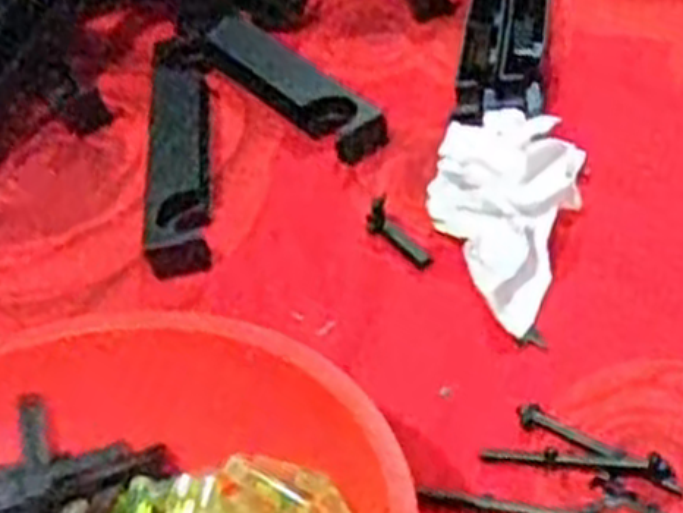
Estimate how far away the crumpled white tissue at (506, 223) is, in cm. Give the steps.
Endpoints: (516, 108), (516, 339)
True size ≈ 11.5 cm
Size in the image = 339 − 108 = 231 px
Focal length ≈ 1170 px
Depth = focal length × true size ÷ size in the image = 1170 × 11.5 ÷ 231 = 58.2 cm
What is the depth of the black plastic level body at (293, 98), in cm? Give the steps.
Endpoints: (212, 27), (380, 148)
True size ≈ 12.2 cm
Size in the image = √((380 − 212)² + (148 − 27)²) = 207 px
Depth = focal length × true size ÷ size in the image = 1170 × 12.2 ÷ 207 = 69.0 cm
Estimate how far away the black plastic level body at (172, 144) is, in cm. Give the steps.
Endpoints: (176, 40), (176, 276)
True size ≈ 13.4 cm
Size in the image = 276 − 40 = 236 px
Depth = focal length × true size ÷ size in the image = 1170 × 13.4 ÷ 236 = 66.4 cm
